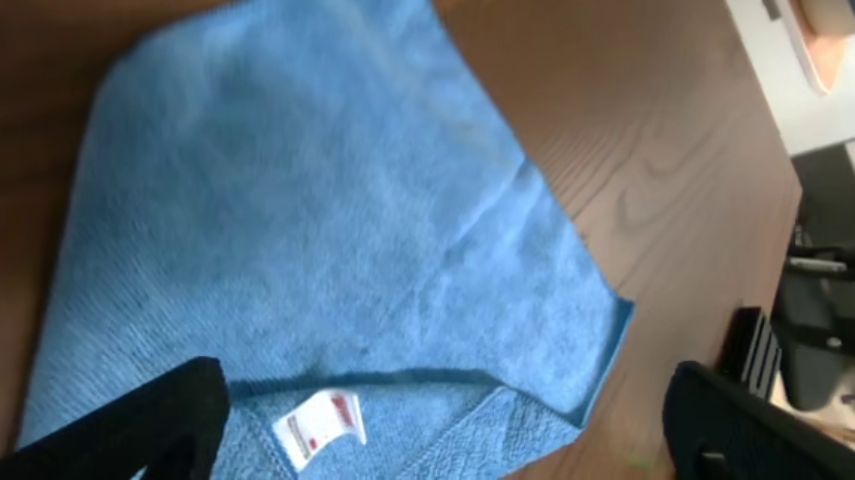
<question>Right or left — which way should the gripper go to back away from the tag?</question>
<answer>Right</answer>
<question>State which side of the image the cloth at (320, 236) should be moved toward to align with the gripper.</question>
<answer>Right</answer>
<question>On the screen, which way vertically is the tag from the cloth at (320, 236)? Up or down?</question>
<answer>Down</answer>
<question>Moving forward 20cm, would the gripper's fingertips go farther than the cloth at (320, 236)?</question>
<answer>Yes</answer>
